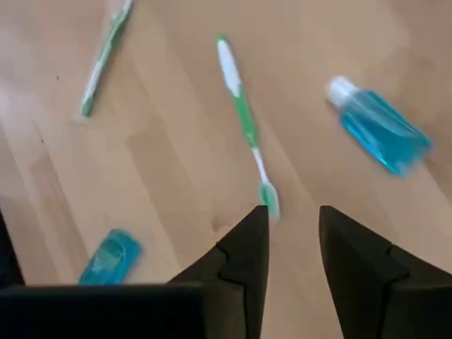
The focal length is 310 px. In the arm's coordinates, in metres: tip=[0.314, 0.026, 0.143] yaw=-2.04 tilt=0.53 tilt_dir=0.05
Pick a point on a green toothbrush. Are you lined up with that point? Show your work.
Green toothbrush: at (268, 197)
Spot straight below the gripper: (334, 206)
Gap right in the picture ≈ -0.055 m
Gap up in the picture ≈ 0.007 m
Picture right, in the arm's axes = (cos(yaw), sin(yaw)) = (cos(-2.04), sin(-2.04)) = (-0.452, -0.892)
Picture up, in the arm's axes = (-sin(yaw), cos(yaw)) = (0.892, -0.452)
Move = gap right × picture right + gap up × picture up = -0.055 × (-0.452, -0.892) + 0.007 × (0.892, -0.452) = (0.031, 0.046) m
New position = tip + move = (0.314, 0.026) + (0.031, 0.046) = (0.345, 0.072) m
Distance to move = √(0.031² + 0.046²) = 0.055 m
Lined up (within 0.02 m)? 0.055 ≥ 0.02, so no
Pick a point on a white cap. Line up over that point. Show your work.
White cap: at (340, 88)
Spot straight below the gripper: (334, 206)
Gap right in the picture ≈ 0.007 m
Gap up in the picture ≈ 0.100 m
Picture right, in the arm's axes = (cos(yaw), sin(yaw)) = (cos(-2.04), sin(-2.04)) = (-0.452, -0.892)
Picture up, in the arm's axes = (-sin(yaw), cos(yaw)) = (0.892, -0.452)
Move = gap right × picture right + gap up × picture up = 0.007 × (-0.452, -0.892) + 0.100 × (0.892, -0.452) = (0.086, -0.051) m
New position = tip + move = (0.314, 0.026) + (0.086, -0.051) = (0.400, -0.025) m
Distance to move = √(0.086² + (-0.051)²) = 0.100 m
Lined up to begin with (within 0.02 m)? 0.100 ≥ 0.02, so no
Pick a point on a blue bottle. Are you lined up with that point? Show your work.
Blue bottle: at (386, 135)
Spot straight below the gripper: (334, 206)
Gap right in the picture ≈ 0.043 m
Gap up in the picture ≈ 0.057 m
Picture right, in the arm's axes = (cos(yaw), sin(yaw)) = (cos(-2.04), sin(-2.04)) = (-0.452, -0.892)
Picture up, in the arm's axes = (-sin(yaw), cos(yaw)) = (0.892, -0.452)
Move = gap right × picture right + gap up × picture up = 0.043 × (-0.452, -0.892) + 0.057 × (0.892, -0.452) = (0.031, -0.064) m
New position = tip + move = (0.314, 0.026) + (0.031, -0.064) = (0.345, -0.038) m
Distance to move = √(0.031² + (-0.064)²) = 0.071 m
Lined up (within 0.02 m)? 0.071 ≥ 0.02, so no
